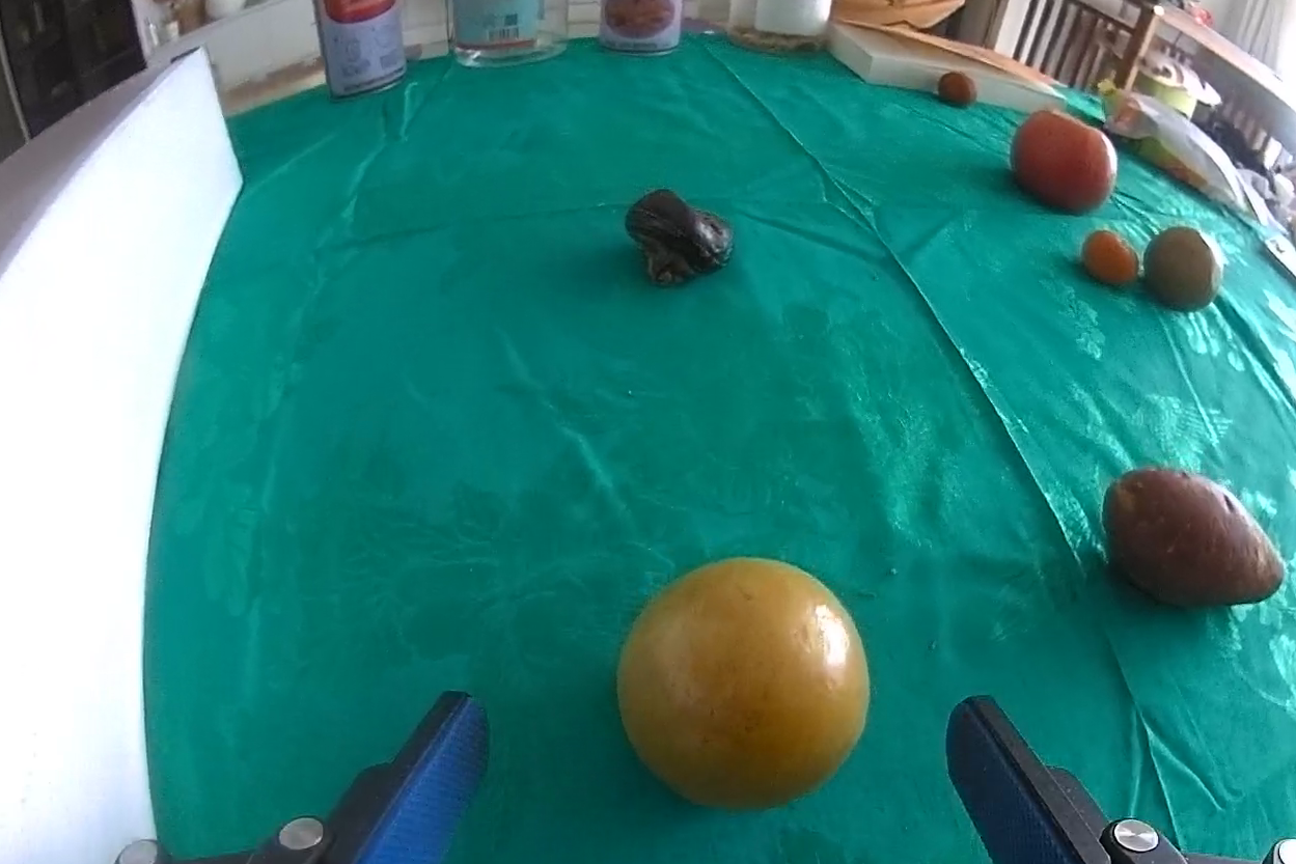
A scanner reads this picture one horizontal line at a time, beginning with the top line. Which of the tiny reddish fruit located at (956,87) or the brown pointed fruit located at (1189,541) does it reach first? the tiny reddish fruit
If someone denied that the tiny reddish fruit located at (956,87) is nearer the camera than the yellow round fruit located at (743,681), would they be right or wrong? right
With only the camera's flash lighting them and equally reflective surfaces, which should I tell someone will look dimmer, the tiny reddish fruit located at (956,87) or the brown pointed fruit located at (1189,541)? the tiny reddish fruit
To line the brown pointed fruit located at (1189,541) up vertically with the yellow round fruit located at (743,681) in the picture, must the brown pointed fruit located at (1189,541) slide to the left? yes
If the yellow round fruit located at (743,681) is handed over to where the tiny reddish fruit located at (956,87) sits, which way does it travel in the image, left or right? right
